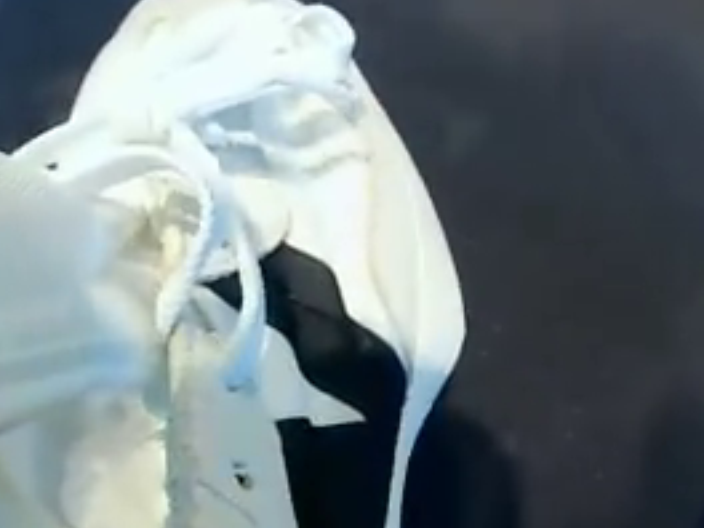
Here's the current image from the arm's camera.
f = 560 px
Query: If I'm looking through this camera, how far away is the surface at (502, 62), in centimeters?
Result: Roughly 27.7 cm.
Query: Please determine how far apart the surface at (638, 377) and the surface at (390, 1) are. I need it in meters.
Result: Roughly 0.232 m.
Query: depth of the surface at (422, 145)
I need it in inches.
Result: Roughly 10.1 in.
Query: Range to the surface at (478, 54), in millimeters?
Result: Roughly 279 mm.
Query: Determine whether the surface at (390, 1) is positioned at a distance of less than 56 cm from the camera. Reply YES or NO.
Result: YES.
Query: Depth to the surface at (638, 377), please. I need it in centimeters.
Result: Roughly 21.7 cm.
